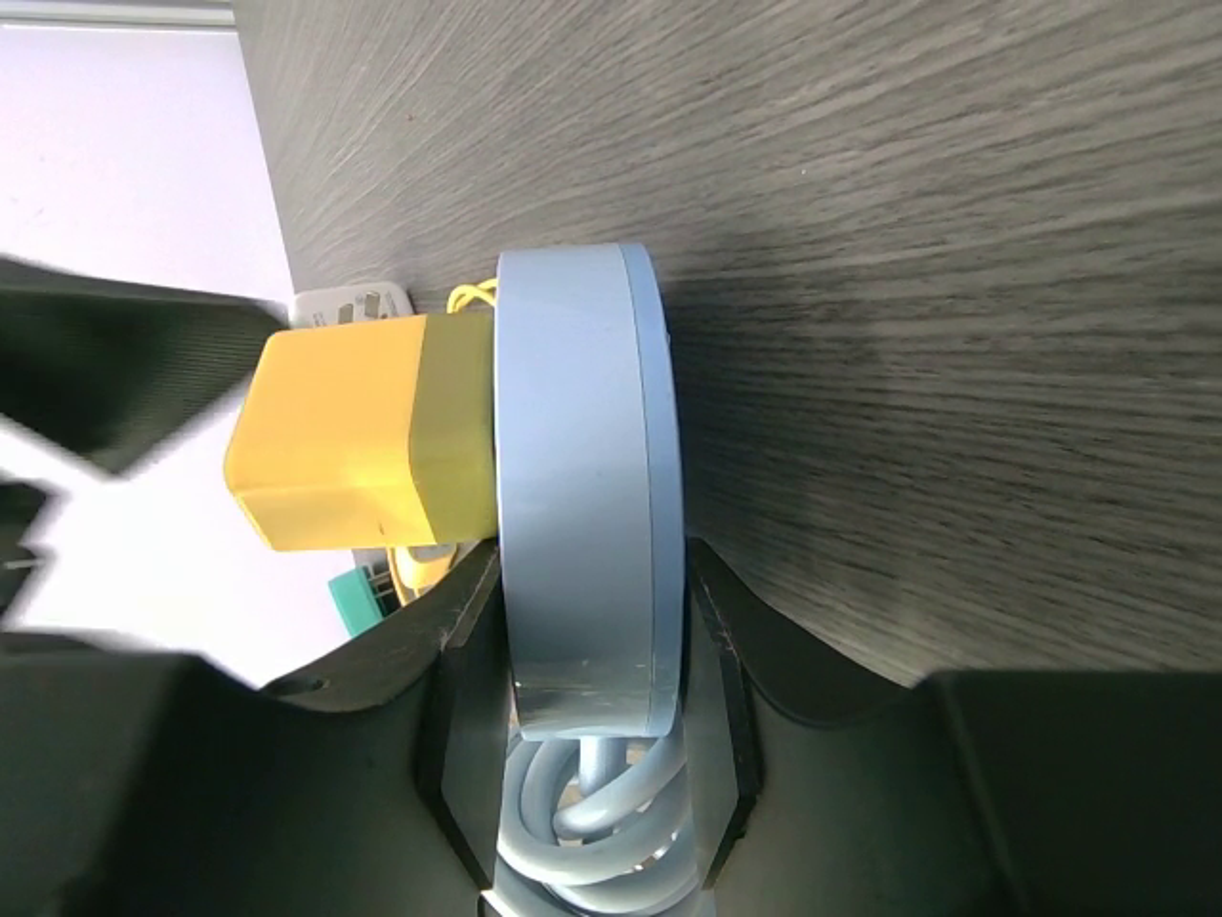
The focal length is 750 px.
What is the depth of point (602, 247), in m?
0.135
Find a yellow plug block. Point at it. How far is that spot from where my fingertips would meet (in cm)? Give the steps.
Where the fingertips would meet: at (599, 548), depth ≈ 14.9 cm
Yellow plug block: at (363, 434), depth ≈ 12.3 cm
Forward = object depth - fingertip depth = 12.3 - 14.9 = -2.6 cm
Right of the fingertips ≈ -3.8 cm
Down from the fingertips ≈ -2.2 cm
Distance = √(forward² + right² + down²) = √((-2.6)² + (-3.8)² + (-2.2)²) = 5.1 cm
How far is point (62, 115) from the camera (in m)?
0.693
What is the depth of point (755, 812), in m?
0.075
